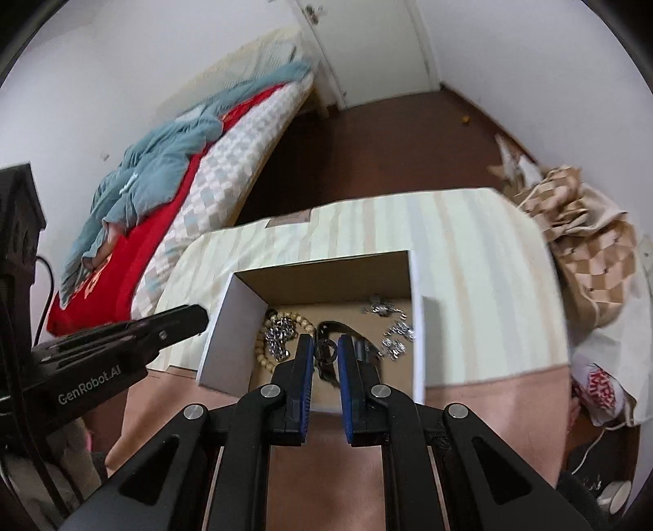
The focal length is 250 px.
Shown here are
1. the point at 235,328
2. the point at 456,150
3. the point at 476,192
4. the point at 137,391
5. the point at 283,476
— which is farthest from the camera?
the point at 456,150

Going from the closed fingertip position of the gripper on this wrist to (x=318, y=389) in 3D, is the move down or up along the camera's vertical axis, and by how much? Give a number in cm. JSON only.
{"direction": "down", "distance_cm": 6.6}

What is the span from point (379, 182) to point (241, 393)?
42.07 inches

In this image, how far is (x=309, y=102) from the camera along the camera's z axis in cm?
179.5

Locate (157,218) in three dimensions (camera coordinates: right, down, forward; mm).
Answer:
(-422, -150, 520)

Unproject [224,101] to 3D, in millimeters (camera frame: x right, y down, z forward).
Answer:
(-744, -1302, 1419)

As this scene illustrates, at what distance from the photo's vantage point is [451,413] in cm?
6.3

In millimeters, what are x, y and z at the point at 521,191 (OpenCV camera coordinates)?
(559, -244, 521)

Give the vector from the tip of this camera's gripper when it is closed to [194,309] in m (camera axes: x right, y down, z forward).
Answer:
(-0.083, -0.017, 0.014)

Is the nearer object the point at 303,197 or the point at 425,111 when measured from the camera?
the point at 303,197

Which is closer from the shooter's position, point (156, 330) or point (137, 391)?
point (156, 330)

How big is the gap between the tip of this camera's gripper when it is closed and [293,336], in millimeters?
135

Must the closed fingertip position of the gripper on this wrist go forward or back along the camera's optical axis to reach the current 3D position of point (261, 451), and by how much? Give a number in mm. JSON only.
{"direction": "back", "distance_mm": 75}

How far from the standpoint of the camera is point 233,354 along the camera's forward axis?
230mm

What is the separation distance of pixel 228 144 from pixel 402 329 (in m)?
0.797

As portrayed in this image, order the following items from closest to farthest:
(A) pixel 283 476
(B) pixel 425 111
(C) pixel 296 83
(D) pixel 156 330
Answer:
1. (D) pixel 156 330
2. (A) pixel 283 476
3. (C) pixel 296 83
4. (B) pixel 425 111

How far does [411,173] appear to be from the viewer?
1.046m

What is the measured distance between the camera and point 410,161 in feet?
3.612

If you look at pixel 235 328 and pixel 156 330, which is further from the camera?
pixel 235 328

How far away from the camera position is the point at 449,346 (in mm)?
197

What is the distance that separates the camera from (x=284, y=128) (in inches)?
38.52

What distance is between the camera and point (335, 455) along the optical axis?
7.01 inches

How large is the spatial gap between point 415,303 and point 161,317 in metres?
0.157

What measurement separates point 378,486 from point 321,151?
164.1 cm

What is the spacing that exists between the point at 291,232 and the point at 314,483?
31.0 centimetres

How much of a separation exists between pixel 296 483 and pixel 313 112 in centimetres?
238.9

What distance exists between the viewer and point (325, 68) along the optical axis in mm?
1539
